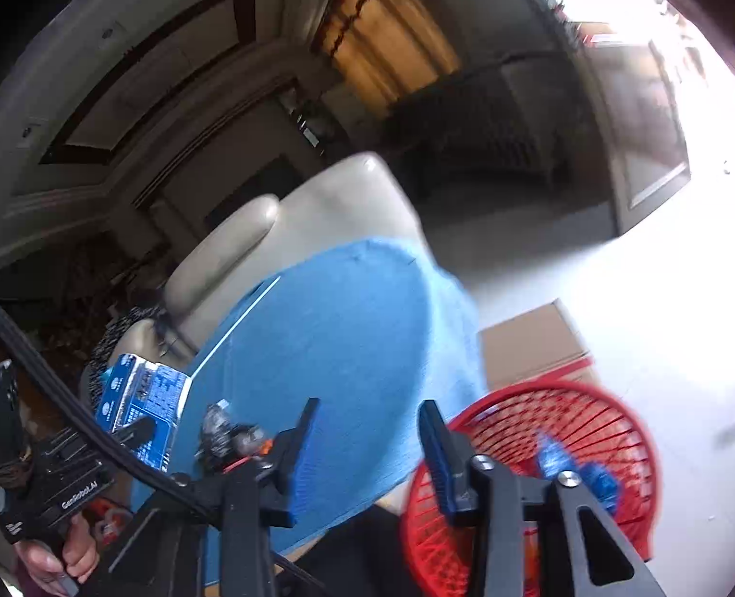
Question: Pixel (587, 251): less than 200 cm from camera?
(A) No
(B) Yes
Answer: B

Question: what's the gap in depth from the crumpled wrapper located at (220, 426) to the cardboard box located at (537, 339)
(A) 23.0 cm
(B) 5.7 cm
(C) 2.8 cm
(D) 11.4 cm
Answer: D

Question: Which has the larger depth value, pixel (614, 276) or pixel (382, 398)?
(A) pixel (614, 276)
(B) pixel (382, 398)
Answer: A

